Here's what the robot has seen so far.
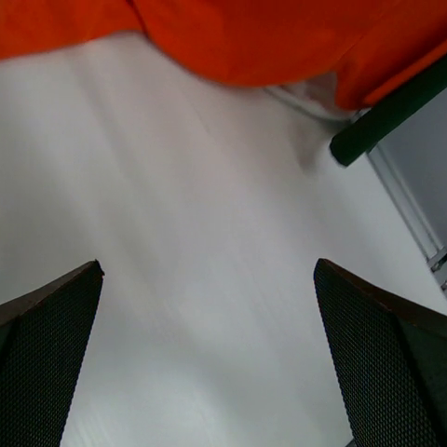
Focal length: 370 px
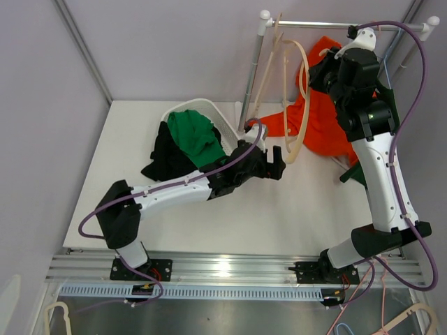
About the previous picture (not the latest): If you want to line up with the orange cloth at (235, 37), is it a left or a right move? Right, judging by the image.
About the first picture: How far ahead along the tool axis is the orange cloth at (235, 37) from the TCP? Close to 35.2 cm.
